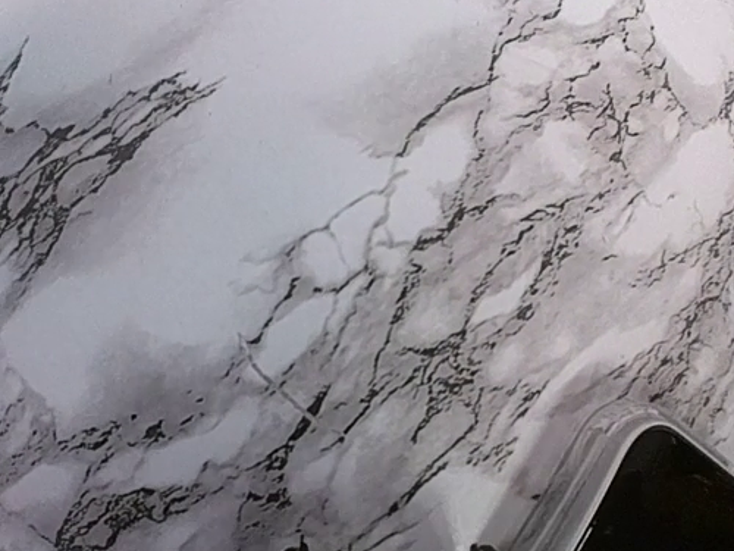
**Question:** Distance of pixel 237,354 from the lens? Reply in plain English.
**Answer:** Relative to the camera, pixel 237,354 sits at a depth of 3.9 in.

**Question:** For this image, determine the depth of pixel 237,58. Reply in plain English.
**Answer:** From the lens, pixel 237,58 is about 4.3 in away.

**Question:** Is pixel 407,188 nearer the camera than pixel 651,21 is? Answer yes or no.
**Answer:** Yes

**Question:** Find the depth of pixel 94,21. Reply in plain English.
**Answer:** Measured from the camera, pixel 94,21 is 4.1 in away.

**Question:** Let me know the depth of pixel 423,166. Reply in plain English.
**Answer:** Measured from the camera, pixel 423,166 is 4.4 in away.

